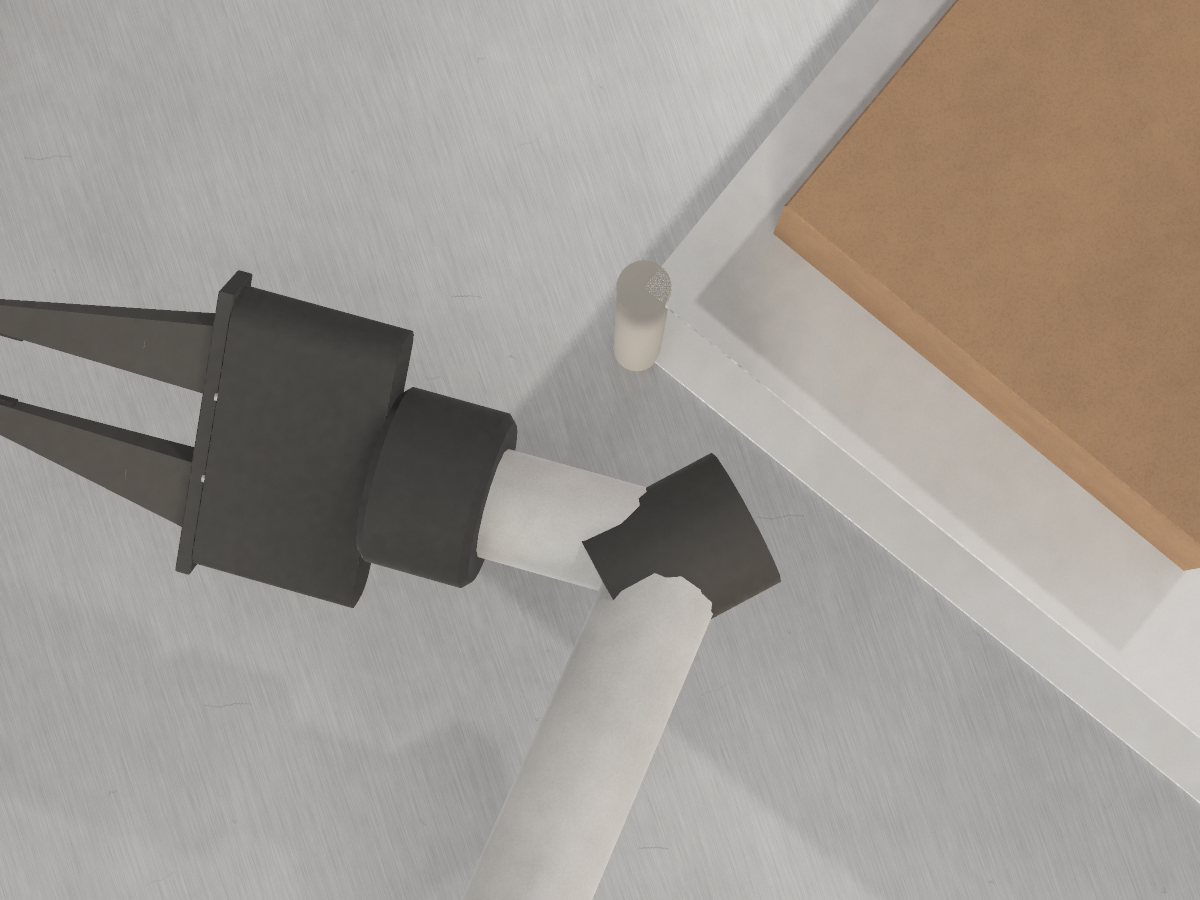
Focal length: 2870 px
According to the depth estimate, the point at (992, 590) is 1.27 metres from the camera.
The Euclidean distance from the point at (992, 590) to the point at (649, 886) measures 0.20 metres.
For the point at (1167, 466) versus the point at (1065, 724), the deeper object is the point at (1065, 724).
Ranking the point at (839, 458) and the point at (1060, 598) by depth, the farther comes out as the point at (839, 458).
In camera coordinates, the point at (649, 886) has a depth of 1.27 metres.
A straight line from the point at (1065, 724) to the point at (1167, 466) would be 0.28 metres long.
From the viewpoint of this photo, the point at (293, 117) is 1.30 metres away.
